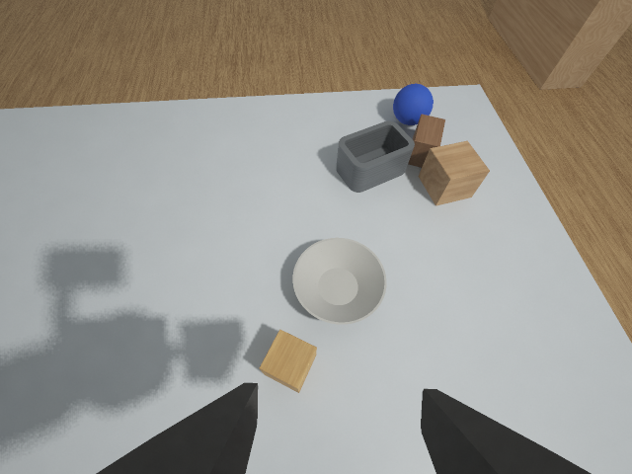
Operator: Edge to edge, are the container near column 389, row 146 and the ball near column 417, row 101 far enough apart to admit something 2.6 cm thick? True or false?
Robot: True.
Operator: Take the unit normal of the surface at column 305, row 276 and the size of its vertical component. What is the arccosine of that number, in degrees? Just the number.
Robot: 42
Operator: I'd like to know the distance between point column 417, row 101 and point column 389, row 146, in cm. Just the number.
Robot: 7.3
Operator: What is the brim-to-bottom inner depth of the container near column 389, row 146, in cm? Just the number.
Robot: 3.9
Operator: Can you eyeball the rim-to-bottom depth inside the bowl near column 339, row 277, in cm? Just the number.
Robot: 2.2
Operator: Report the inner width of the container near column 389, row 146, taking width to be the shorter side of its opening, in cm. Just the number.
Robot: 4.4
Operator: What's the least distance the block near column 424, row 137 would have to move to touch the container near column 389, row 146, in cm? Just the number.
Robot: 0.4
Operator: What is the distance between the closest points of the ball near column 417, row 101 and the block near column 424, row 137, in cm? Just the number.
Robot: 1.0
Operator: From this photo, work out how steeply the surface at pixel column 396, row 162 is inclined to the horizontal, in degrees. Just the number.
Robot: 90
